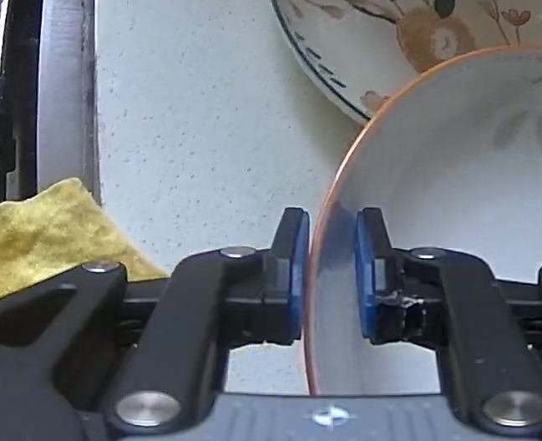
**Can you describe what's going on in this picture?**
A black gripper with blue pads on its fingertips is positioned around the orange-brown rim of a pale dish on a speckled, light-coloured counter. Part of another dish with a floral design shows at the top, and a yellow cloth lies on the left near a metal edge.

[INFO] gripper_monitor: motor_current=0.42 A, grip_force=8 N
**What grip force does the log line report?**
The log line reports a grip force of 8 N.

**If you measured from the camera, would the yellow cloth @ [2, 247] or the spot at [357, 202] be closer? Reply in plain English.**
That would be the spot at [357, 202].

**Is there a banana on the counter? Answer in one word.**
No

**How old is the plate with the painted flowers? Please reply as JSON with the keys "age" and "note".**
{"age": null, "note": "The photo can't show how old the plate is."}

